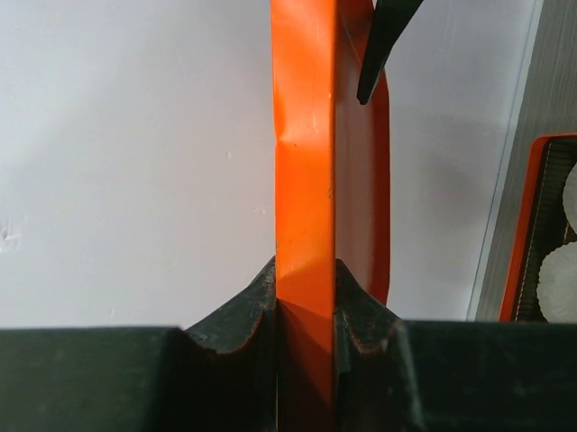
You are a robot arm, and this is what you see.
(1) Estimate the distance from the camera to the surface at (537, 240). In metres, please. Leave out the unit.
Solution: 0.366
(2) Where along the depth axis is the surface at (242, 392), counting from the camera? In metres, please. Leave out the unit.
Solution: 0.062
(3) Camera distance of the surface at (532, 176)? In metres, please. Leave out the unit.
Solution: 0.362
(4) As seen in the photo, which lies farther from the camera: the surface at (498, 178) or the surface at (533, 229)?
Solution: surface at (498, 178)
